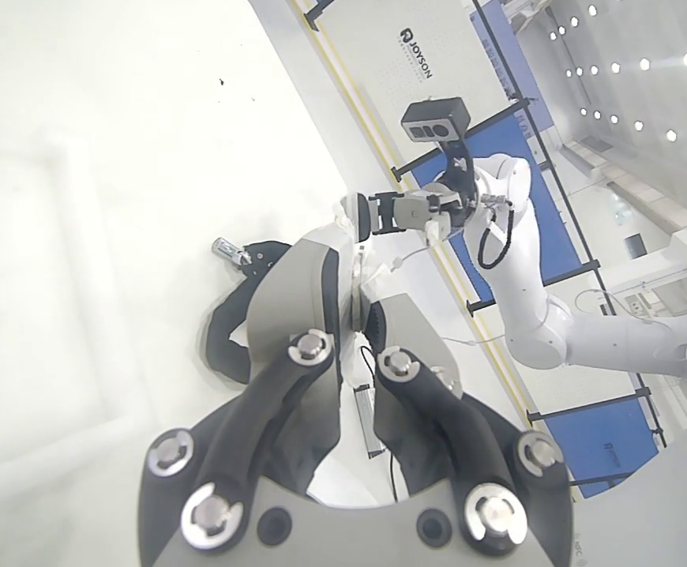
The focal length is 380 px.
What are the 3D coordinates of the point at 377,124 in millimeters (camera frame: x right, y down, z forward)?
(287, -1333, 3096)

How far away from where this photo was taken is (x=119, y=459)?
302 millimetres

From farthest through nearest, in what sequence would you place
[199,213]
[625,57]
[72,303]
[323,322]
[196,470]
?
[625,57] > [199,213] > [72,303] > [323,322] > [196,470]

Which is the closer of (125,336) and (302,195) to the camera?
(125,336)

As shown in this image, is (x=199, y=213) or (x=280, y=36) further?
(x=280, y=36)

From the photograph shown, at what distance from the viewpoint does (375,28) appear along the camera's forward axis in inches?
107.04

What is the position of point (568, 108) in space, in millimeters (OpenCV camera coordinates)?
(4039, -3139, 6385)

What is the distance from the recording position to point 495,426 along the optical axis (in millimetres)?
80

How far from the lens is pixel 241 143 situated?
1.884ft

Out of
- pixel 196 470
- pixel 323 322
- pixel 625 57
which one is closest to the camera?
pixel 196 470

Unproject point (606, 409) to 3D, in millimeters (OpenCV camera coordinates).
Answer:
(2573, 1243, 3579)

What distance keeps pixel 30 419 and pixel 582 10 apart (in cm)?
824.8

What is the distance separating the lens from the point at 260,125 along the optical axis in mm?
635

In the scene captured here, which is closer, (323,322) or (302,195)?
(323,322)

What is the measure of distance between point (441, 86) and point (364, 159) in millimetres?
792

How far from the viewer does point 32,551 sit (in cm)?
23.8

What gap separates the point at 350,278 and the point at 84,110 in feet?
1.310

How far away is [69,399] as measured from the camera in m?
0.278

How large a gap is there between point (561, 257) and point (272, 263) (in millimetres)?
3104

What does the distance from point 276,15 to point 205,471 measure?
3.095 m

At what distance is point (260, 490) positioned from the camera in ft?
0.220

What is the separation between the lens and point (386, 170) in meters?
3.291

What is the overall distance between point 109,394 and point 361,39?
319.7cm
